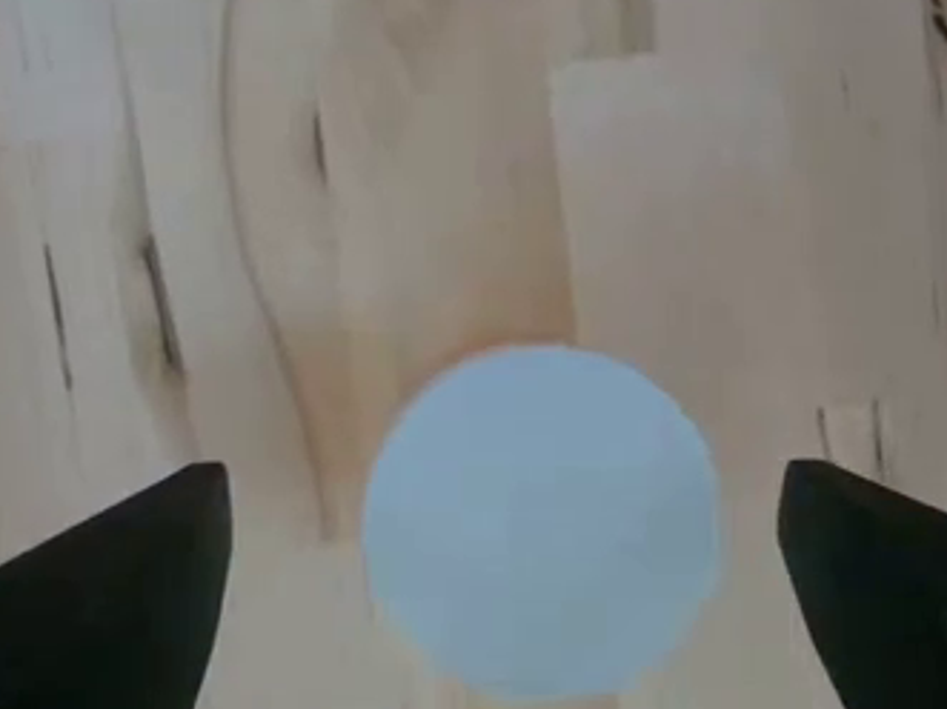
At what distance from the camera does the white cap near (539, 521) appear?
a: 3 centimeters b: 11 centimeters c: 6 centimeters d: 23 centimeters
b
